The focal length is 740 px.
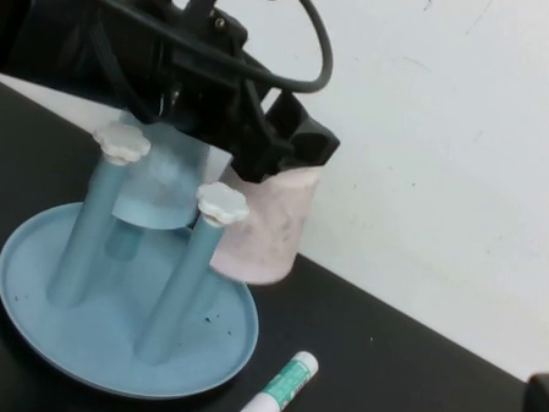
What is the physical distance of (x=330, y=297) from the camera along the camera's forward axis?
60.2 centimetres

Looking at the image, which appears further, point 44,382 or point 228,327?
point 228,327

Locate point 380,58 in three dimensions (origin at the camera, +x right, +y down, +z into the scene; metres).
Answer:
(0.075, -0.105, 0.527)

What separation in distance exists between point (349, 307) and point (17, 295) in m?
0.266

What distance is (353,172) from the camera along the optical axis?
57.9 centimetres

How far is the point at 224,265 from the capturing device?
18.34 inches

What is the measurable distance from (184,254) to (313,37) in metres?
0.203

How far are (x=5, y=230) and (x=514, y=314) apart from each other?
0.398 meters

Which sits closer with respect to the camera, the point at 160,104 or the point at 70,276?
the point at 160,104

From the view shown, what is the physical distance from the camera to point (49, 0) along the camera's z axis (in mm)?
295

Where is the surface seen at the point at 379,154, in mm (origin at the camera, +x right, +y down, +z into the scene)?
(80, -39, 565)

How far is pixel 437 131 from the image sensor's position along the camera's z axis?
544 mm

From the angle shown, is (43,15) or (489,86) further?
(489,86)

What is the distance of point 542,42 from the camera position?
1.620 ft

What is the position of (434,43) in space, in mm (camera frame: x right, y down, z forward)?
(110, -112, 512)

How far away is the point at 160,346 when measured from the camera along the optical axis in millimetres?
453

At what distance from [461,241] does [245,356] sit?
0.670 feet

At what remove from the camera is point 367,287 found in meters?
0.629

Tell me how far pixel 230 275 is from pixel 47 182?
0.173 m

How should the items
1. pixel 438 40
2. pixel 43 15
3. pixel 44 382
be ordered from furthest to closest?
pixel 438 40 → pixel 44 382 → pixel 43 15

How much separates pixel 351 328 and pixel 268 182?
20.7cm

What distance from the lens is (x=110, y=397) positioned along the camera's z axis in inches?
17.10

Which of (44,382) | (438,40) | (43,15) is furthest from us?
(438,40)
